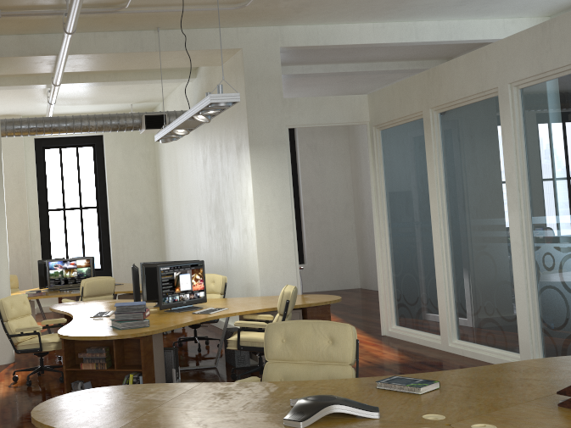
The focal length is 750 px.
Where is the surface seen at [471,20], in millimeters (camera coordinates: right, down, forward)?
(2600, -2804, 11810)

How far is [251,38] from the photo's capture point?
35.0 ft

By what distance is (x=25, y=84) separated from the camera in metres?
12.1

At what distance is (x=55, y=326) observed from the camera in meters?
8.79

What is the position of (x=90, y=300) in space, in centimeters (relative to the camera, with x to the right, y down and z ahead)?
(-275, 125, 1050)

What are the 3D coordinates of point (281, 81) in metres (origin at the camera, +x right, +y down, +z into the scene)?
(-0.07, -1.85, 10.80)

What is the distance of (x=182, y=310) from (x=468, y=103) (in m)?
3.96

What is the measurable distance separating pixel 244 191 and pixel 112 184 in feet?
21.9

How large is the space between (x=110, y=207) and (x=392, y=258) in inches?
307

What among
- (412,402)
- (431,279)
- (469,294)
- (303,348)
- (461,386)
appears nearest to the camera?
(412,402)

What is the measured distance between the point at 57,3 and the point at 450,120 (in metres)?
4.82

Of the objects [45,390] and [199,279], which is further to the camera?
[199,279]

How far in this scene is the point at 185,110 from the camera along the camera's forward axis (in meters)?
13.3

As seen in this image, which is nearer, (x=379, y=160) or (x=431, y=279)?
(x=431, y=279)

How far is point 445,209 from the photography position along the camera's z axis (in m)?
9.72

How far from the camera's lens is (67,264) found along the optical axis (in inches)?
493

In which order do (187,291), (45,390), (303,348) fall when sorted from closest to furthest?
(303,348) → (45,390) → (187,291)

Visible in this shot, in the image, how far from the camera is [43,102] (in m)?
14.7

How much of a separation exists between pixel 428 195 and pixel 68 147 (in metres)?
9.46

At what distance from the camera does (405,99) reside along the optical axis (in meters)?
10.3

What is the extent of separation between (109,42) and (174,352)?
4.47 metres

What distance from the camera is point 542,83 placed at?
8054 mm

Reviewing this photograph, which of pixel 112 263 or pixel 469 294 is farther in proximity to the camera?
pixel 112 263
